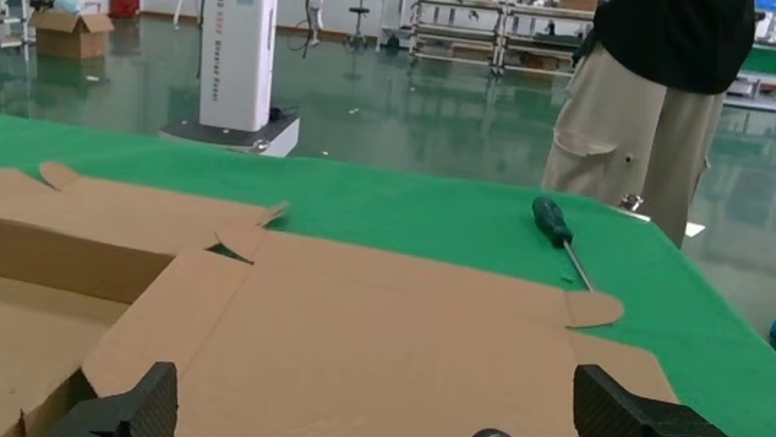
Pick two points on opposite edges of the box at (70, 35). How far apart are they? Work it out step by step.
Actual size ≈ 62.3 cm
Endpoints: (38, 33), (107, 38)
Size in the image = √((107 − 38)² + (38 − 33)²) = 69 px
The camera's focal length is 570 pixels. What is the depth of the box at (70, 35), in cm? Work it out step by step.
Depth = focal length × actual size / size in the image = 570 × 62.3 / 69 = 514.7 cm
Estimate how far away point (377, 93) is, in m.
4.80
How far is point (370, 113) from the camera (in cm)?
418.0
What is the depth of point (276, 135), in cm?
263.2
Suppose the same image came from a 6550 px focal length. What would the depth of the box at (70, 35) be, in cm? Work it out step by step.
Depth = focal length × actual size / size in the image = 6550 × 62.3 / 69 = 5914.0 cm
